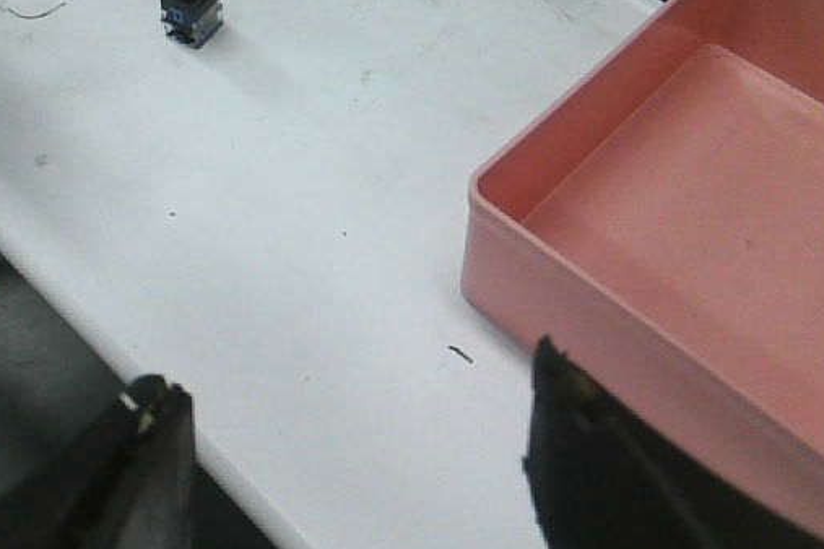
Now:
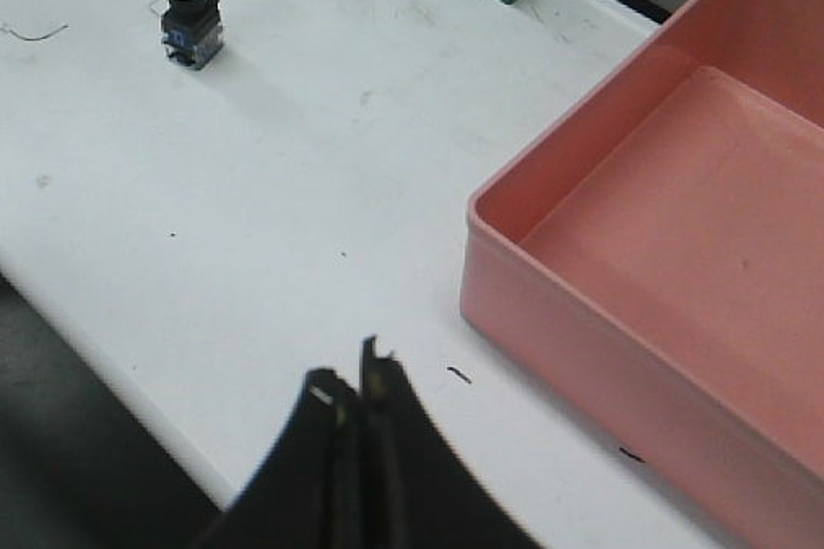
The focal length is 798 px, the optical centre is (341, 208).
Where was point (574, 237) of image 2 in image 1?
[576, 217]
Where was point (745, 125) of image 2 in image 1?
[748, 104]
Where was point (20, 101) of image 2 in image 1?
[18, 80]
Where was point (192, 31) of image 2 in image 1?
[191, 9]
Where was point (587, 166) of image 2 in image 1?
[590, 145]
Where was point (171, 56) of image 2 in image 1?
[170, 34]
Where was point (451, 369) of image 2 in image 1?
[452, 348]
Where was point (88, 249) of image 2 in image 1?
[88, 228]
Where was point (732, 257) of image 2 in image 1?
[734, 236]
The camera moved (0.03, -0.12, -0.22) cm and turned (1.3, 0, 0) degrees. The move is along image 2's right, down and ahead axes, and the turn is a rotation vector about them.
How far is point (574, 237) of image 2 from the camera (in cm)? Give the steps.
Match in image 1: (576, 217)
Lens distortion: small
With the camera's turn undone = (576, 217) rotated by (-1.3, 0, 0) degrees = (576, 235)
Disparity in x = 576 - 574 = 2 px, too small to triangulate
Depth ≈ 50.1 cm
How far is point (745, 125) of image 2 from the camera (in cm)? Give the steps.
Match in image 1: (748, 104)
Lens distortion: small
With the camera's turn undone = (748, 104) rotated by (-1.3, 0, 0) degrees = (747, 122)
Disparity in y = 122 - 125 = -3 px, too small to triangulate
Depth ≈ 56.2 cm
